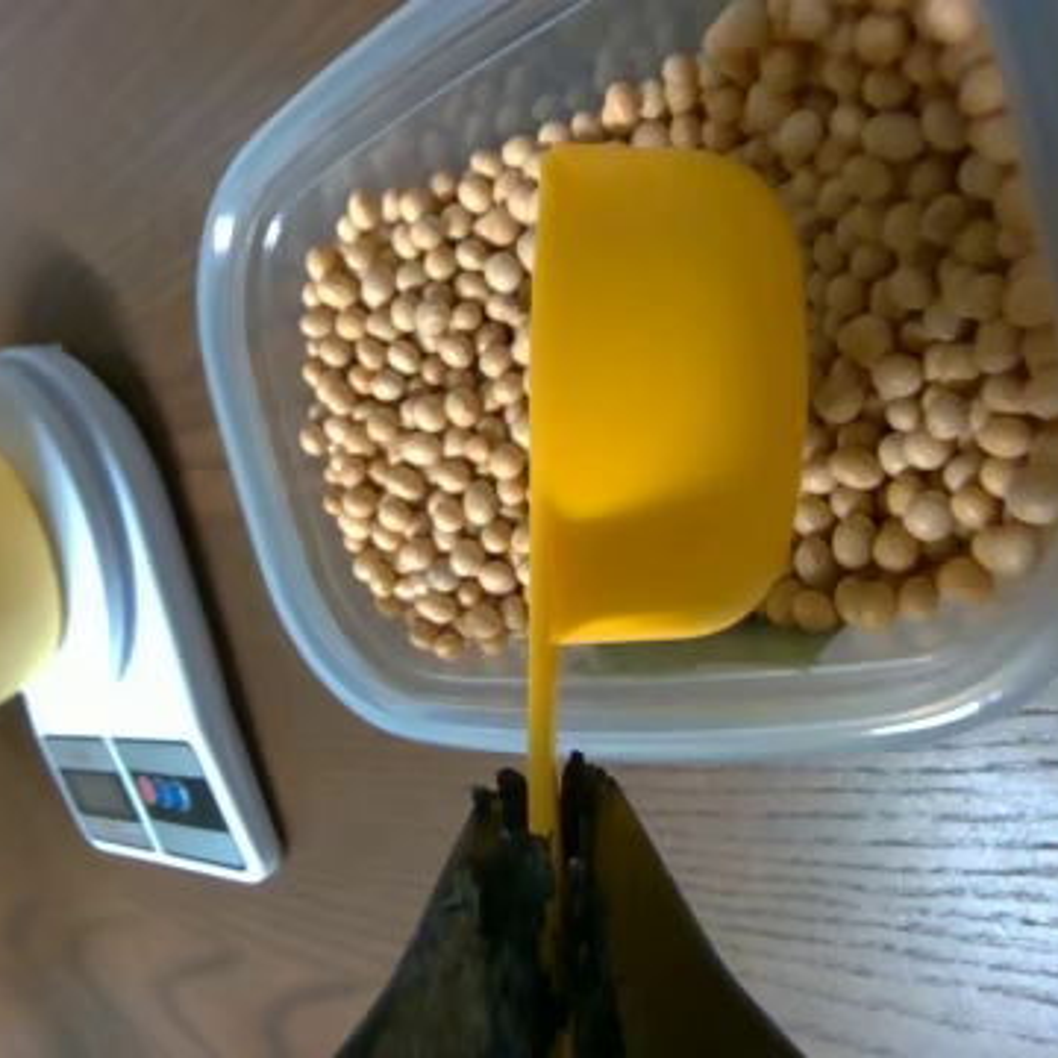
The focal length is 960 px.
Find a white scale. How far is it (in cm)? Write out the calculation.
Location: (130, 706)
Opposite edges: (12, 347), (184, 869)
Span in the image = sqrt((184 - 12)**2 + (869 - 347)**2) = 550 px
Real span ~ 21.9 cm
Distance = focal length * real span / span in the image = 960 * 21.9 / 550 = 38.2 cm
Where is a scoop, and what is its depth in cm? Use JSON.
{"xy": [665, 277], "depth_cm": 9.9}
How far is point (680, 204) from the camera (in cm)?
10.2
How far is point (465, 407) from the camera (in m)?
0.178
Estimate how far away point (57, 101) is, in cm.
34.9
